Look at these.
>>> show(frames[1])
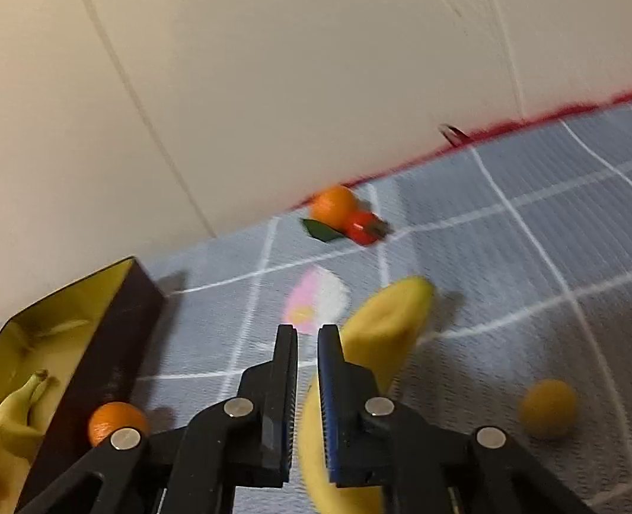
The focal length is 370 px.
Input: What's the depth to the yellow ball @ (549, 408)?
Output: Close to 11 cm.
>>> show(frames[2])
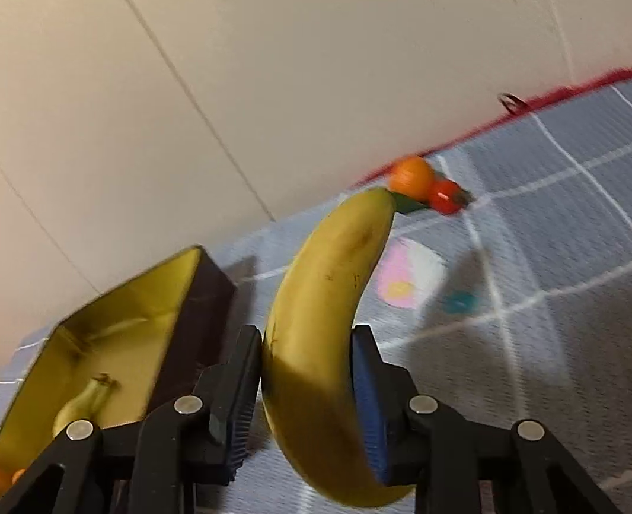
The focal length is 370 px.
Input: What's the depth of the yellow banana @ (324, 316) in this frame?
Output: 12 cm.
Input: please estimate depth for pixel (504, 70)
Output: 30 cm or so.
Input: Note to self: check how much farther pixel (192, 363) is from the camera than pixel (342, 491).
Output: Depth difference is 14 cm.
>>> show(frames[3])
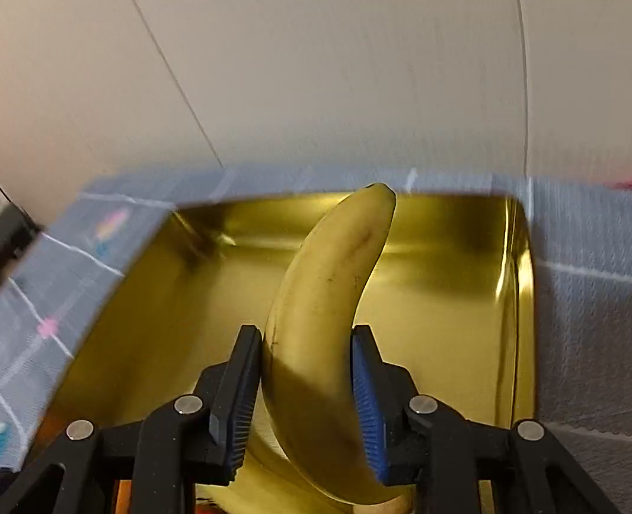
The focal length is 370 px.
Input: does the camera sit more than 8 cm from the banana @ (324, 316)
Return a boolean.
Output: True
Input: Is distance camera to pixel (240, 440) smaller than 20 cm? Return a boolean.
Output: True
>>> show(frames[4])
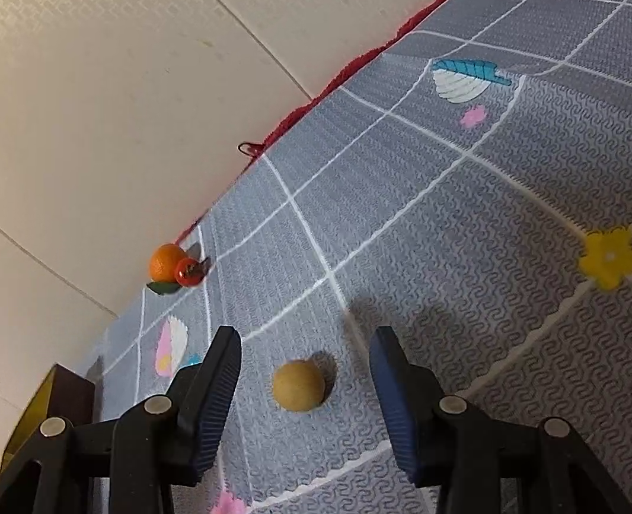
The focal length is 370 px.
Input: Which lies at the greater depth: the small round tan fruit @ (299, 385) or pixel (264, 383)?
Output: Pixel (264, 383) is more distant.
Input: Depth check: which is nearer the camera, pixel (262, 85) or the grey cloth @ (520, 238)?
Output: Should be the grey cloth @ (520, 238).
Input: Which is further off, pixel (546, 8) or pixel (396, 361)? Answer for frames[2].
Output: I'd go with pixel (546, 8).
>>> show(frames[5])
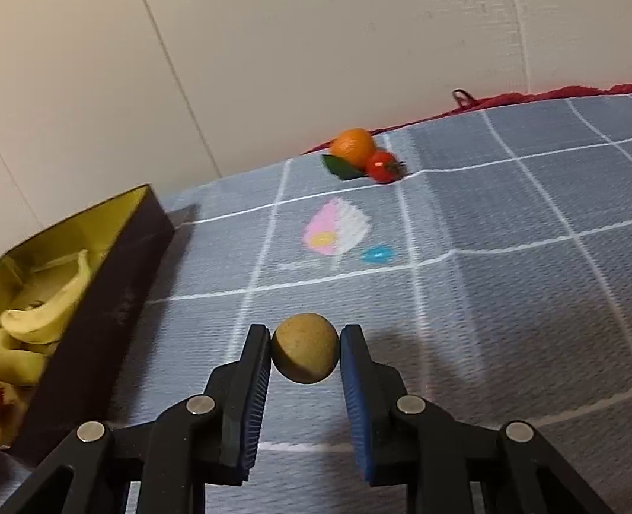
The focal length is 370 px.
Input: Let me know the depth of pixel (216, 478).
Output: It's 7 cm away.
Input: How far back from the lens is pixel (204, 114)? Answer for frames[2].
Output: Its depth is about 38 cm.
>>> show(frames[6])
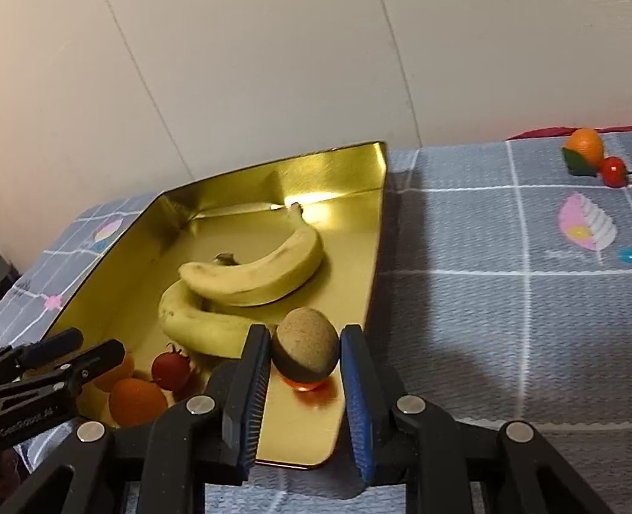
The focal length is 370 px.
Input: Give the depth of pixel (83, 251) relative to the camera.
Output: The depth is 51 cm.
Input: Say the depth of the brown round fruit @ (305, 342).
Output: Somewhere near 11 cm.
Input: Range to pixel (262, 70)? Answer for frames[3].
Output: The camera is 35 cm from pixel (262, 70).
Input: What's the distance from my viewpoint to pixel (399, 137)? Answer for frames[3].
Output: Close to 34 cm.
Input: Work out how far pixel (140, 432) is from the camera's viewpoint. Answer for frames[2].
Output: Estimated at 7 cm.
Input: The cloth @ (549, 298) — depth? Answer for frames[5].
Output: Roughly 16 cm.
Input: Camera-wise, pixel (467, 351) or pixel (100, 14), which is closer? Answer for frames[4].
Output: Pixel (467, 351) is nearer the lens.
